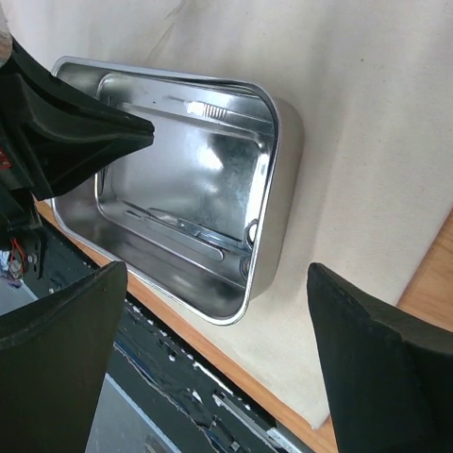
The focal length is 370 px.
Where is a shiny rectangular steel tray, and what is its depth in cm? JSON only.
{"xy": [191, 209], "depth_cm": 30.8}
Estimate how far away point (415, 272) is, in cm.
21.2
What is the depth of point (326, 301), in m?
0.120
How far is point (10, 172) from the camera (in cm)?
17.1
